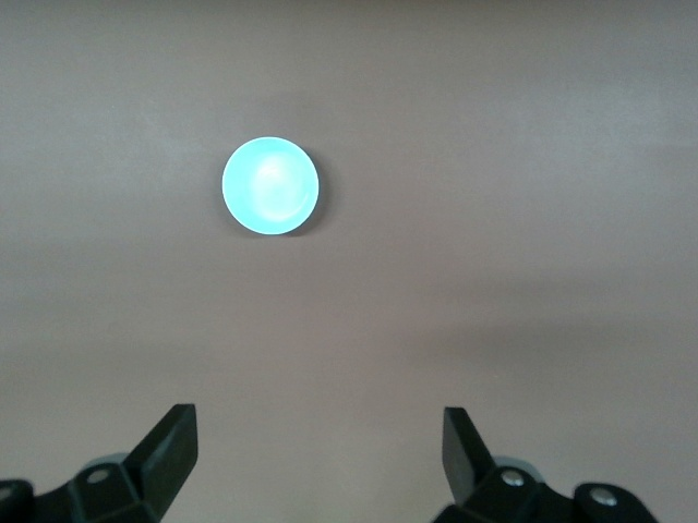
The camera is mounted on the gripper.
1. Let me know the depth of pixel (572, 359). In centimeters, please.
roughly 60.3 cm
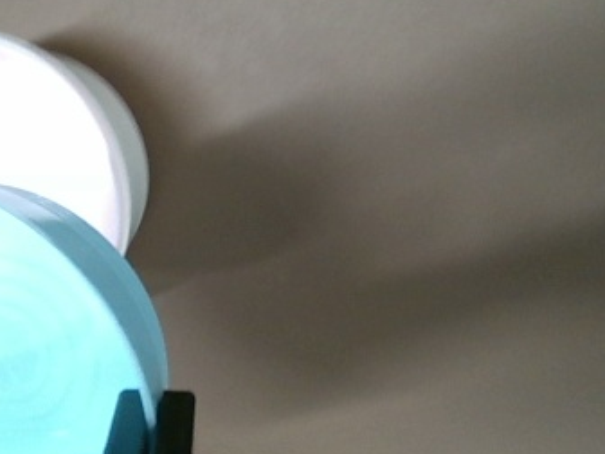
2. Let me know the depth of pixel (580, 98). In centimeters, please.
roughly 24.6 cm
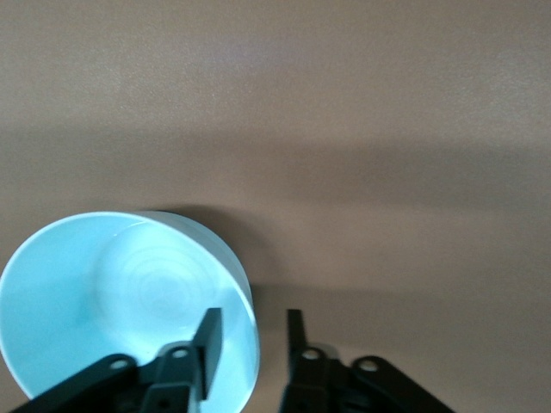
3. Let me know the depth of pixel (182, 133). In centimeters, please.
roughly 16.3 cm
